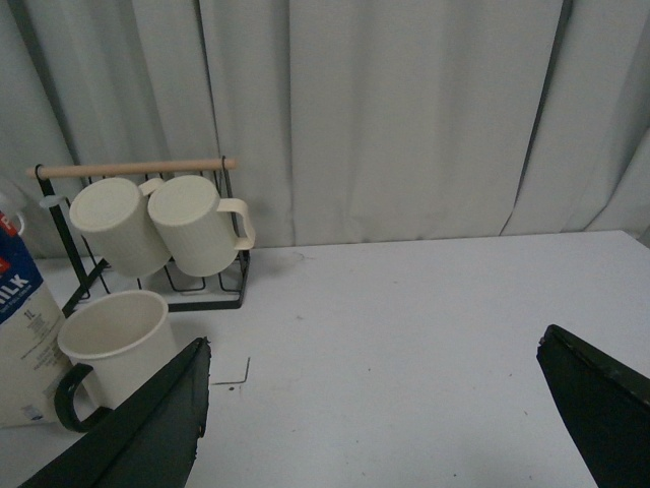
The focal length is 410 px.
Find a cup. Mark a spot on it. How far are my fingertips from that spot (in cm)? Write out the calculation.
Where the fingertips would meet: at (357, 339), depth ≈ 10.0 cm
Cup: at (188, 212), depth ≈ 42.4 cm
Ahead = object depth - fingertip depth = 42.4 - 10.0 = 32.4 cm
Right of the fingertips ≈ -15.2 cm
Down from the fingertips ≈ -6.0 cm
Straight-line distance = sqrt(ahead^2 + right^2 + down^2) = sqrt(32.4^2 + (-15.2)^2 + (-6.0)^2) = 36.3 cm
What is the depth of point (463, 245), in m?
0.649
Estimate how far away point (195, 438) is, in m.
0.090
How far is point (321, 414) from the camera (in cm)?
38.5
